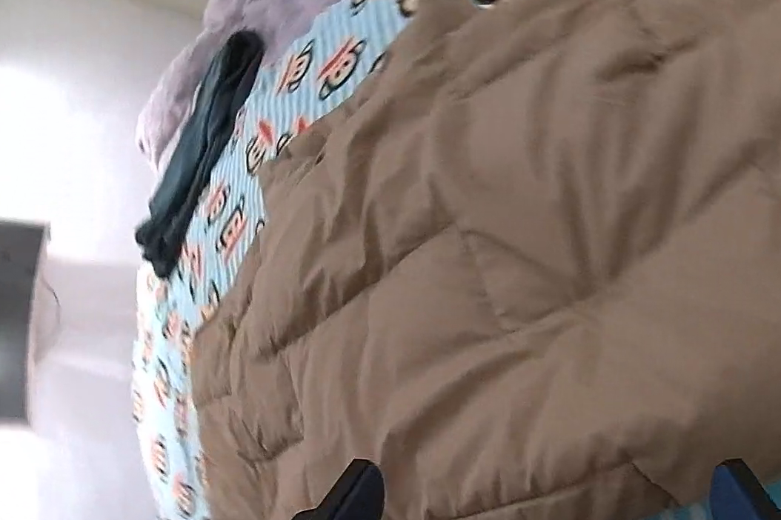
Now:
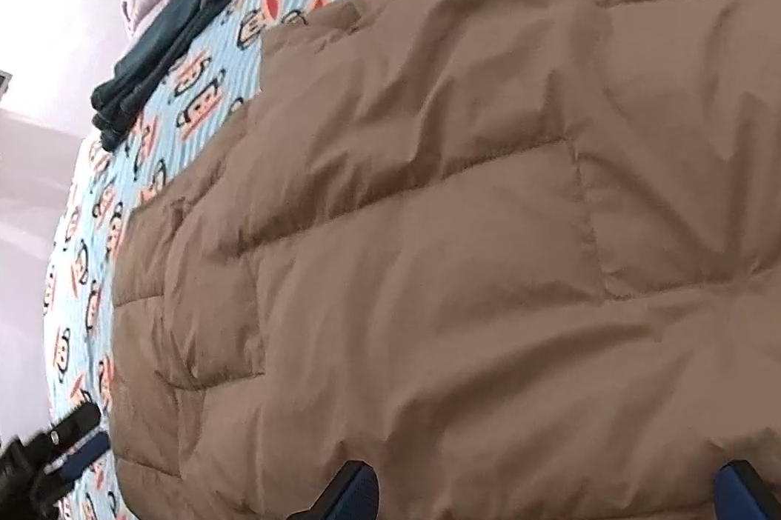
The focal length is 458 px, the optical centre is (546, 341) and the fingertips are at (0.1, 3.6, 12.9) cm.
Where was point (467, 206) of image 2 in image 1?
[403, 290]
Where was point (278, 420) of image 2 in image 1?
[317, 466]
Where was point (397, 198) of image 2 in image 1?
[363, 294]
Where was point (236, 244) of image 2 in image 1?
[271, 347]
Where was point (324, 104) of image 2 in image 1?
[303, 233]
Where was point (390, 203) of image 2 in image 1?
[360, 298]
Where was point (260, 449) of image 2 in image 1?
[311, 490]
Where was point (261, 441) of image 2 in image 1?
[310, 484]
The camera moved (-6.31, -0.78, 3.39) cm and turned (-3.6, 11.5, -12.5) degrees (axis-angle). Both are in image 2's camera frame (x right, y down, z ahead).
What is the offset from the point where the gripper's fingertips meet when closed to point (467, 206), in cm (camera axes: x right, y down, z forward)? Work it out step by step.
In image 1: (403, 290)
Lens distortion: small
With the camera's turn undone = (403, 290) rotated by (3.6, -11.5, 12.5) degrees = (312, 211)
Disparity in x = 312 − 467 = -155 px
Pixels from centre = 312 − 546 = -234 px
Depth = (focal length × move right − pixels from centre × move ahead) / disparity = (458 × (-6.31) − (-234) × 3.39) / (-155) = (-2889.98 − (-793.26)) / (-155) = -2096.72 / (-155) = 13.5 cm
Right of the camera ≈ -2.4 cm
Down from the camera ≈ -4.2 cm
Offset = (right, down, depth) − fingertips = (-2.4, -4.2, 13.5) − (0.1, 3.6, 12.9) = (-2.5, -7.8, 0.6) cm
If I closed now, would that point be between the fingertips? no
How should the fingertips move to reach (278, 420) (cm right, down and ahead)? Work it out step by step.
In image 1: (317, 466)
Lens distortion: too large to triangulate
Depth ≈ 13.5 cm
Right of the camera ≈ -9.1 cm
Down from the camera ≈ 2.7 cm
Offset = (right, down, depth) − fingertips = (-9.1, 2.7, 13.5) − (0.1, 3.6, 12.9) = (-9.2, -0.9, 0.6) cm
If I closed now, would that point be between the fingertips? no
